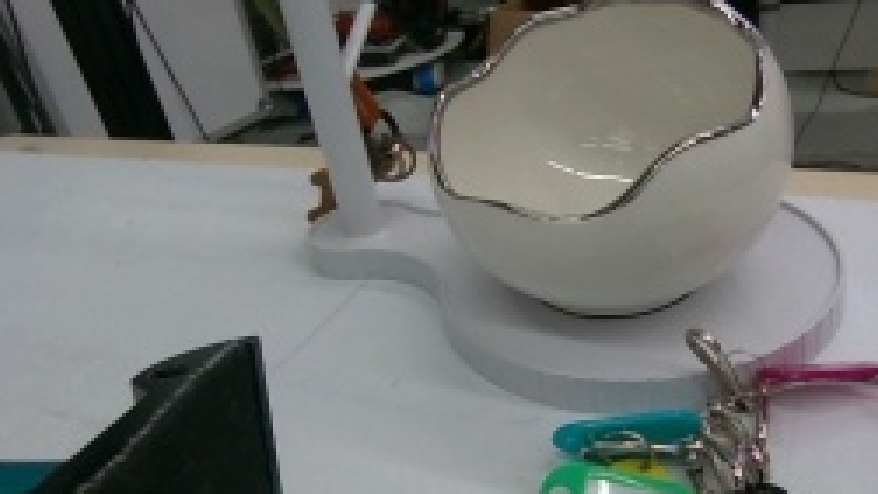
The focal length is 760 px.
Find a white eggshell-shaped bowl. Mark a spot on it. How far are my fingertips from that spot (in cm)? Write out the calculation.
Where the fingertips would meet: pixel (609, 379), depth ≈ 11.2 cm
White eggshell-shaped bowl: pixel (613, 131), depth ≈ 32.7 cm
Ahead = object depth - fingertip depth = 32.7 - 11.2 = 21.5 cm
Right of the fingertips ≈ 1.9 cm
Down from the fingertips ≈ -9.4 cm
Distance = sqrt(ahead^2 + right^2 + down^2) = sqrt(21.5^2 + 1.9^2 + (-9.4)^2) = 23.5 cm
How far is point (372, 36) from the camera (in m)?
2.861
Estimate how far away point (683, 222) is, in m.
0.242
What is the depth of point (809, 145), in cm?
207.8
